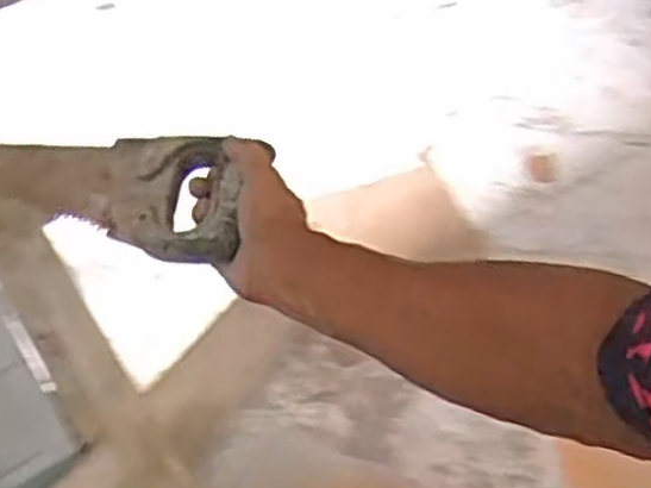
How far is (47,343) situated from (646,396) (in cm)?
97.4

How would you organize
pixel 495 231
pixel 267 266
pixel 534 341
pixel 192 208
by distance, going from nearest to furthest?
pixel 534 341
pixel 267 266
pixel 192 208
pixel 495 231

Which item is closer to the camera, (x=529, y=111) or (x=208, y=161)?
(x=208, y=161)

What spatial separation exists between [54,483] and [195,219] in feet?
2.802

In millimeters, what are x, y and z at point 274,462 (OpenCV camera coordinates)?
(-80, 339, 1456)

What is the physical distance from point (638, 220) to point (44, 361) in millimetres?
1171

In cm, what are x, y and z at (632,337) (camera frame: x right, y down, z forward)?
(13.3, 4.0, 41.4)

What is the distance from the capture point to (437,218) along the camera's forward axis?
1.878 meters

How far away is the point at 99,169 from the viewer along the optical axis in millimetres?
716

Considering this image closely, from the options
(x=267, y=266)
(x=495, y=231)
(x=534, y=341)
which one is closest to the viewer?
(x=534, y=341)

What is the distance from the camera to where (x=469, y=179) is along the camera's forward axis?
1.874 m

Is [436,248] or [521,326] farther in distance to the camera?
[436,248]

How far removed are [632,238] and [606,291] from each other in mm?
1357

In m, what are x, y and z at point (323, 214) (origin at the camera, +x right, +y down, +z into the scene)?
(-0.005, -0.060, 1.915)

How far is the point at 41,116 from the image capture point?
2306 mm

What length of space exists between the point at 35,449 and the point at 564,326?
1017mm

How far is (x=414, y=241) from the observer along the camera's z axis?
1886mm

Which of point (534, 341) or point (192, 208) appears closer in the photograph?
point (534, 341)

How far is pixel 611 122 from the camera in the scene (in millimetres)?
1920

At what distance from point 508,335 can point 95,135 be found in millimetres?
2018

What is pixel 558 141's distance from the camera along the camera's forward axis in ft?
6.300

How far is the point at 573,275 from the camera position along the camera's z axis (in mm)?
504

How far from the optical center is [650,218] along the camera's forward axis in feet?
6.143
